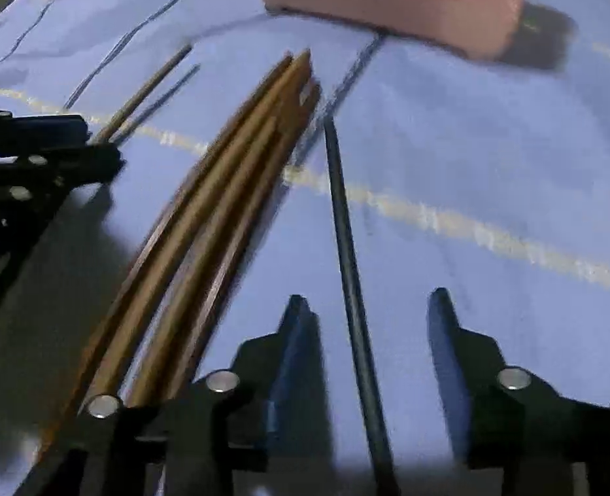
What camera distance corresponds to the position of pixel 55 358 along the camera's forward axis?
13.9 cm

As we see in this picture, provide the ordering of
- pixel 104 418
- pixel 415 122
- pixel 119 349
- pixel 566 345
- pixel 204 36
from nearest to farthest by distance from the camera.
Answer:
pixel 104 418
pixel 566 345
pixel 119 349
pixel 415 122
pixel 204 36

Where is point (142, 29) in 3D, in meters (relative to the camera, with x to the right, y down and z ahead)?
(-0.117, -0.143, 0.229)

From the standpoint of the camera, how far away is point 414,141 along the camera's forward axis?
15.4 cm

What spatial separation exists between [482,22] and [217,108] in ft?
0.43

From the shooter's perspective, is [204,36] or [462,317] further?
[204,36]

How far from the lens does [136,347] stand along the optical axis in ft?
0.44

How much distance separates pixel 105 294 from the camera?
146 mm

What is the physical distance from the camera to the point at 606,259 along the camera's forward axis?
11.6 cm

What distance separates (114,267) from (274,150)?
0.08 meters

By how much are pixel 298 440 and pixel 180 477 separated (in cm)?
6.0

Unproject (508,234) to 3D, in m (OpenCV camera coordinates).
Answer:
(0.072, -0.004, 0.130)

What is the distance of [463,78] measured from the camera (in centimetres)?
16.5

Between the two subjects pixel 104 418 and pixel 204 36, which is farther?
pixel 204 36

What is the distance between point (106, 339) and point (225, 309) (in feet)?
0.16

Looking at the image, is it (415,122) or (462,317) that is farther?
(415,122)

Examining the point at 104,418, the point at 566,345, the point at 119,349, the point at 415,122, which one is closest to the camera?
the point at 104,418

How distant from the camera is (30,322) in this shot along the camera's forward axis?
0.15m

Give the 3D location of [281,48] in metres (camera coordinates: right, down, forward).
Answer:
(-0.015, -0.104, 0.193)

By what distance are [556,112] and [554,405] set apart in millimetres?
139

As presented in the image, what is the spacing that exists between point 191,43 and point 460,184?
0.569ft

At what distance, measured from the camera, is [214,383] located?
0.09 m

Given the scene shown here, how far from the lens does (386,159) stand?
0.499 feet
